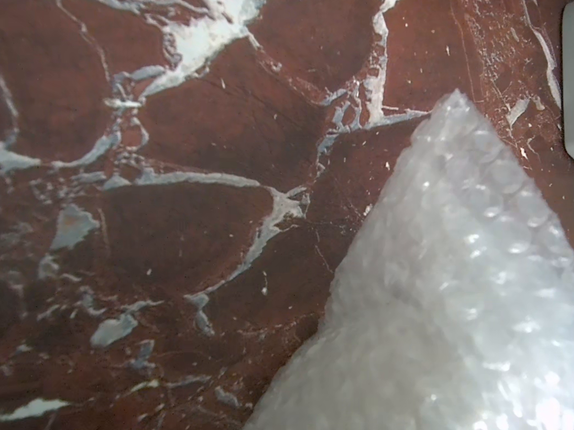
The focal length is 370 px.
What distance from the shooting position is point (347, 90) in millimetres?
176

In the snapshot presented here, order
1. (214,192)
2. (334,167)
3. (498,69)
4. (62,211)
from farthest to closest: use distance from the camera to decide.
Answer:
(498,69)
(334,167)
(214,192)
(62,211)

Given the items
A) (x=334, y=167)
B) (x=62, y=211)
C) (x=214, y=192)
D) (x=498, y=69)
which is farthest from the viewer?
(x=498, y=69)

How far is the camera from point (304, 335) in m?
0.145

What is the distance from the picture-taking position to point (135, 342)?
0.118 m

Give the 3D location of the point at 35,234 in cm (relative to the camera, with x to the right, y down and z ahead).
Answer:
(-7.3, 0.6, 11.2)

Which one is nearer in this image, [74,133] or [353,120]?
[74,133]

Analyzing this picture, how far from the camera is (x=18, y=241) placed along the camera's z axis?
0.109 metres

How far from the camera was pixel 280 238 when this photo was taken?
5.82 inches

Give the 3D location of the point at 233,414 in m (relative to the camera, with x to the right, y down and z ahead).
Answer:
(-0.019, 0.067, 0.128)

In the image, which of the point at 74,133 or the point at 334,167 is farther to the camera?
the point at 334,167

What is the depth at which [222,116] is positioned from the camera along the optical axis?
0.145 m

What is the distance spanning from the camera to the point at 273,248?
0.478 feet

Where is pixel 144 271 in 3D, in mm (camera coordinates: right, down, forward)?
(-47, 18, 123)

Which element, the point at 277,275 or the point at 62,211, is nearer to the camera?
the point at 62,211

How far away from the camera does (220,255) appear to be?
0.445 feet

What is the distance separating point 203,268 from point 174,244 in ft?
0.041

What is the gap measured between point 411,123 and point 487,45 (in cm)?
9.2

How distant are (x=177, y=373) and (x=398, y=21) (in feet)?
0.620

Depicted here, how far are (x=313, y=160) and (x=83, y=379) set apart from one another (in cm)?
11.2

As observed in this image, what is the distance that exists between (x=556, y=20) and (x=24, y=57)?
341mm

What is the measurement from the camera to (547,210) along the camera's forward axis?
99mm

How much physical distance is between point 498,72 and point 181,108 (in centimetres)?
20.5
